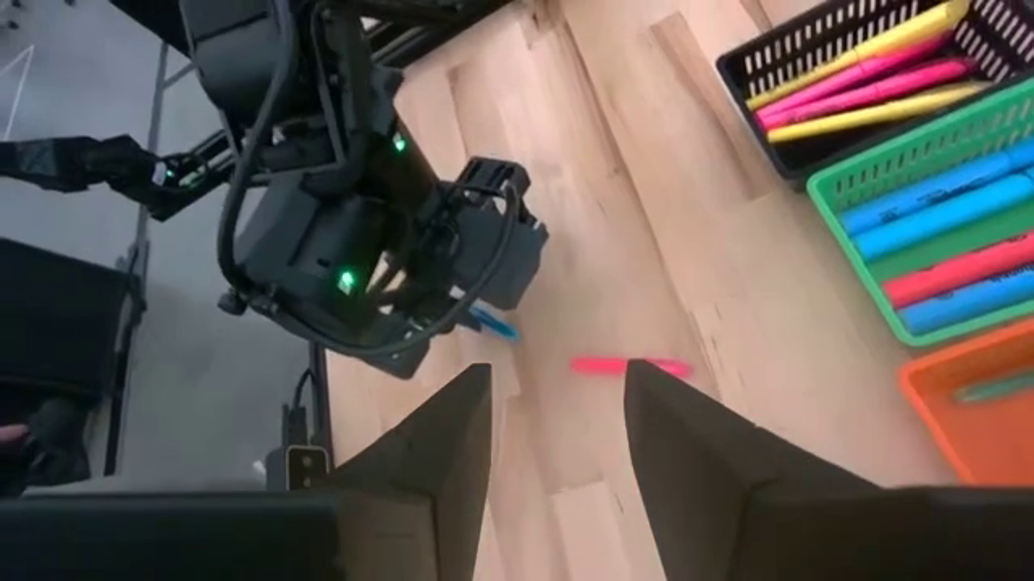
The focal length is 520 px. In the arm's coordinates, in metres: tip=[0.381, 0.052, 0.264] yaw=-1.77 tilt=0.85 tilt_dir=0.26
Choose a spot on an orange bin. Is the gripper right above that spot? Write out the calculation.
Orange bin: at (981, 430)
Going straight down, the gripper lands at: (721, 464)
Error right in the picture ≈ 0.136 m
Error up in the picture ≈ 0.013 m
Picture right, in the arm's axes = (cos(yaw), sin(yaw)) = (cos(-1.77), sin(-1.77)) = (-0.198, -0.980)
Picture up, in the arm's axes = (-sin(yaw), cos(yaw)) = (0.980, -0.198)
Move = error right × picture right + error up × picture up = 0.136 × (-0.198, -0.980) + 0.013 × (0.980, -0.198) = (-0.014, -0.136) m
Goal = tip + move = (0.381, 0.052) + (-0.014, -0.136) = (0.367, -0.084) m
Length of the move = √((-0.014)² + (-0.136)²) = 0.137 m
Lined up (within 0.02 m)? 0.137 ≥ 0.02, so no
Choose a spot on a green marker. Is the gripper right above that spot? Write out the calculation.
Green marker: at (999, 388)
Going straight down, the gripper lands at: (721, 464)
Error right in the picture ≈ 0.149 m
Error up in the picture ≈ 0.035 m
Picture right, in the arm's axes = (cos(yaw), sin(yaw)) = (cos(-1.77), sin(-1.77)) = (-0.198, -0.980)
Picture up, in the arm's axes = (-sin(yaw), cos(yaw)) = (0.980, -0.198)
Move = error right × picture right + error up × picture up = 0.149 × (-0.198, -0.980) + 0.035 × (0.980, -0.198) = (0.005, -0.153) m
Goal = tip + move = (0.381, 0.052) + (0.005, -0.153) = (0.386, -0.101) m
Length of the move = √(0.005² + (-0.153)²) = 0.153 m
Lined up (within 0.02 m)? 0.153 ≥ 0.02, so no
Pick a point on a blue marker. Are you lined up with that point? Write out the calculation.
Blue marker: at (975, 175)
Going straight down, the gripper lands at: (721, 464)
Error right in the picture ≈ 0.168 m
Error up in the picture ≈ 0.159 m
Picture right, in the arm's axes = (cos(yaw), sin(yaw)) = (cos(-1.77), sin(-1.77)) = (-0.198, -0.980)
Picture up, in the arm's axes = (-sin(yaw), cos(yaw)) = (0.980, -0.198)
Move = error right × picture right + error up × picture up = 0.168 × (-0.198, -0.980) + 0.159 × (0.980, -0.198) = (0.123, -0.196) m
Goal = tip + move = (0.381, 0.052) + (0.123, -0.196) = (0.504, -0.144) m
Length of the move = √(0.123² + (-0.196)²) = 0.231 m
Lined up (within 0.02 m)? 0.231 ≥ 0.02, so no
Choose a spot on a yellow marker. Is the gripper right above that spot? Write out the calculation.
Yellow marker: at (889, 42)
Going straight down, the gripper lands at: (721, 464)
Error right in the picture ≈ 0.147 m
Error up in the picture ≈ 0.262 m
Picture right, in the arm's axes = (cos(yaw), sin(yaw)) = (cos(-1.77), sin(-1.77)) = (-0.198, -0.980)
Picture up, in the arm's axes = (-sin(yaw), cos(yaw)) = (0.980, -0.198)
Move = error right × picture right + error up × picture up = 0.147 × (-0.198, -0.980) + 0.262 × (0.980, -0.198) = (0.228, -0.196) m
Goal = tip + move = (0.381, 0.052) + (0.228, -0.196) = (0.609, -0.144) m
Length of the move = √(0.228² + (-0.196)²) = 0.301 m
Lined up (within 0.02 m)? 0.301 ≥ 0.02, so no
